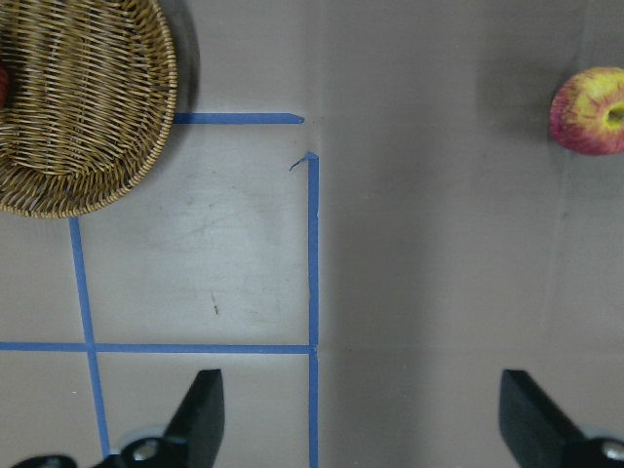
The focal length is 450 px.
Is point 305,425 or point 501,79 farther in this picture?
point 305,425

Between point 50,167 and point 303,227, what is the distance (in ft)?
0.81

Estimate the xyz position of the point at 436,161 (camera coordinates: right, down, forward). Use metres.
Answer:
(0.115, -0.070, 0.427)

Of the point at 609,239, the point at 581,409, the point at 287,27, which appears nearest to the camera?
the point at 287,27

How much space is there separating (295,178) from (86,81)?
20.9 cm

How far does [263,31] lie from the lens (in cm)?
40.2

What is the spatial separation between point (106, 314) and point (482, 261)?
0.39m

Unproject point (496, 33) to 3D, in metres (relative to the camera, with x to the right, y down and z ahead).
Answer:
(0.161, -0.179, 0.399)

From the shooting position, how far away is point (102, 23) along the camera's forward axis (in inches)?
15.65

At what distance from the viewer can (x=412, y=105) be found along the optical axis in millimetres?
415

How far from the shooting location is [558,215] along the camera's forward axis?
0.44 meters

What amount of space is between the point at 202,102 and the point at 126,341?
26.2 centimetres

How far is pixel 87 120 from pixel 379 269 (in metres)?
0.31

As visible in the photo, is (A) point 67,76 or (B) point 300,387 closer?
(A) point 67,76

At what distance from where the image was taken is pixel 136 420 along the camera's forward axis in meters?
0.50

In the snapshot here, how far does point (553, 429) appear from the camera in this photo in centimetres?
11.2

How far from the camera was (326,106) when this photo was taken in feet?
1.37

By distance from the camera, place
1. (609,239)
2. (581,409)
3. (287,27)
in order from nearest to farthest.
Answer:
(287,27)
(609,239)
(581,409)

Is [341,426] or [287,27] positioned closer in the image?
[287,27]

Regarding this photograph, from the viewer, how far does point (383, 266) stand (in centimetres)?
45.4

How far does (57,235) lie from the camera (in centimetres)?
45.2

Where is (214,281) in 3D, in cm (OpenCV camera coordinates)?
(-10.3, 4.6, 46.1)

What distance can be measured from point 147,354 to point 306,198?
0.787 ft
